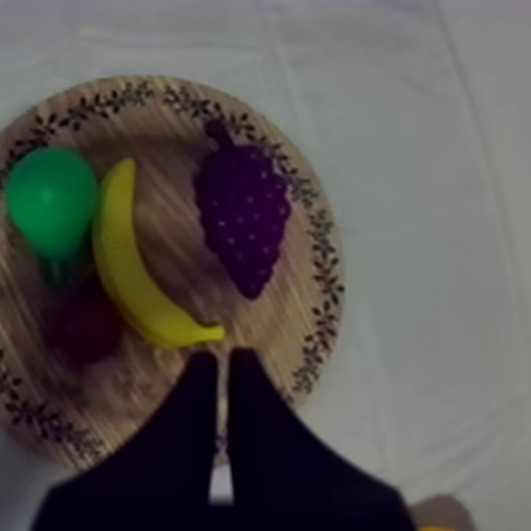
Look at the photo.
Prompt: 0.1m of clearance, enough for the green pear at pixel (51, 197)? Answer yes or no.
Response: Yes

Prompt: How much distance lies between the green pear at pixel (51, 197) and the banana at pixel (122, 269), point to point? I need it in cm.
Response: 6.9cm

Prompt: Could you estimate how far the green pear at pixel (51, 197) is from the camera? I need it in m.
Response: 0.329m

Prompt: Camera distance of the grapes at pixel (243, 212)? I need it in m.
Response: 0.378m

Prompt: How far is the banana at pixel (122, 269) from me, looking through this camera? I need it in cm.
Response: 36.3cm

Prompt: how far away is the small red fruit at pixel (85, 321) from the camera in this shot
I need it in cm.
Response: 34.6cm

